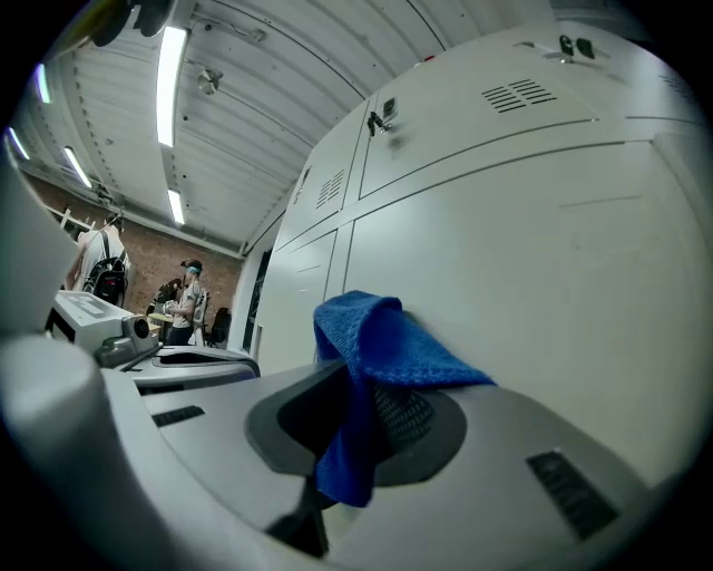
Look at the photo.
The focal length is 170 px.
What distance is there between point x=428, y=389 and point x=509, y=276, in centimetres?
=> They're about 7.4 centimetres apart.
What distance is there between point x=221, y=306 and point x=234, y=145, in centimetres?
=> They're about 375.3 centimetres apart.
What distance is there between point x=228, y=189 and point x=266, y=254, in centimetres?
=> They're about 187.0 centimetres apart.
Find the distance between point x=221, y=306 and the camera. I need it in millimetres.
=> 3596 millimetres or so.
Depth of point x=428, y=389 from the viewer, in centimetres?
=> Roughly 6.2 centimetres.
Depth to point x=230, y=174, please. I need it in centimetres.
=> Roughly 184.4 centimetres from the viewpoint.
